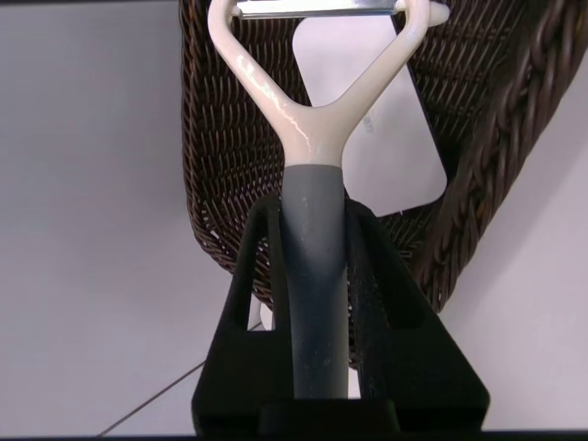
Estimate, in the real 3D scene, the distance from the spot at pixel (537, 412) to the Y-shaped peeler at (314, 131). I need it in cm. 29.1 cm
So how far away from us is the Y-shaped peeler at (314, 131) in this picture (cm)? 11.9 cm
does the spot at pixel (126, 64) exceed 10 cm in distance from the camera
Return a boolean. true
